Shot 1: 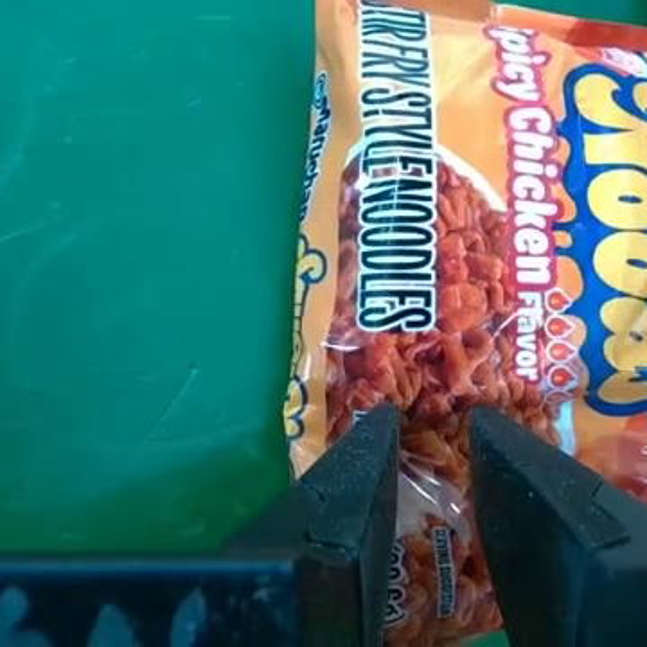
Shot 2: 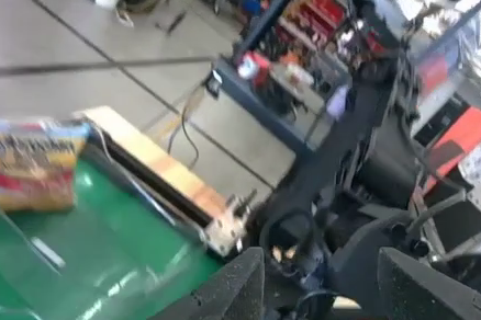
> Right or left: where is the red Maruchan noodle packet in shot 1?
right
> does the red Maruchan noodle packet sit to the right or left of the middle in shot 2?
left
